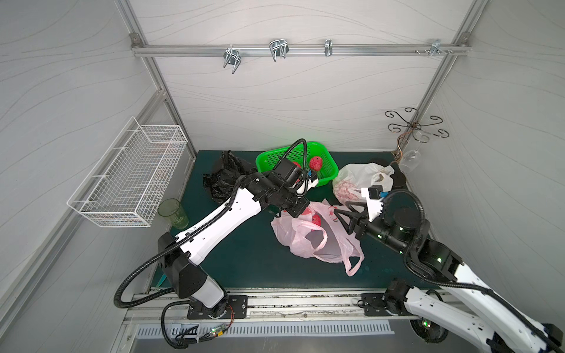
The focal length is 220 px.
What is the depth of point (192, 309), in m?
0.739
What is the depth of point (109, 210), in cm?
63.6
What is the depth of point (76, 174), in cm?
57.5
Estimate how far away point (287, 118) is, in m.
1.110
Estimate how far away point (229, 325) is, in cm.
70.9
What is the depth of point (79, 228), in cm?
54.9
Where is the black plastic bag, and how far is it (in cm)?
(229, 171), 97.6 cm
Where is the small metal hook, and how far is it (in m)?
(328, 49), 0.802 m
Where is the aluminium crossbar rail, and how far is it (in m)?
(138, 50), 0.790 m
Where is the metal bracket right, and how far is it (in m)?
(435, 46), 0.783 m
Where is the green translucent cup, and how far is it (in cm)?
(169, 208), 85.8 cm
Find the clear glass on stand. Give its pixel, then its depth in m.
(412, 157), 0.892 m
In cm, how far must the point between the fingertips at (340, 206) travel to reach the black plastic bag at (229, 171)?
54.7
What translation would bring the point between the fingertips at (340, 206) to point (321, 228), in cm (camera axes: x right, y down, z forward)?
-6.3, 6.3, -1.9
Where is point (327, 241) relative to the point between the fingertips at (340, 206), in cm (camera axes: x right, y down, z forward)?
-4.9, 9.1, -4.6
